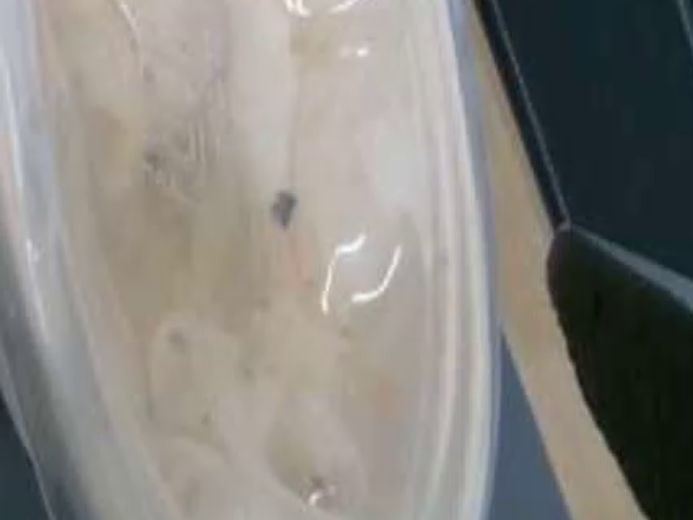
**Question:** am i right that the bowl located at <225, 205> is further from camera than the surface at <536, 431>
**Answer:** No

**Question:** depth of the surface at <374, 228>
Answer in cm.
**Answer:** 18.9 cm from the camera.

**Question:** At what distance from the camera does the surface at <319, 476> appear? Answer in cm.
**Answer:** Maybe 15.8 cm.

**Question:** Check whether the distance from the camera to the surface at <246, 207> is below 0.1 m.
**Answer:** No

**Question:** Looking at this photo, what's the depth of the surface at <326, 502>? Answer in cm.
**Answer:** The camera is 15.4 cm from the surface at <326, 502>.

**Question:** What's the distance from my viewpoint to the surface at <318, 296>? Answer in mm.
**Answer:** Estimated at 182 mm.

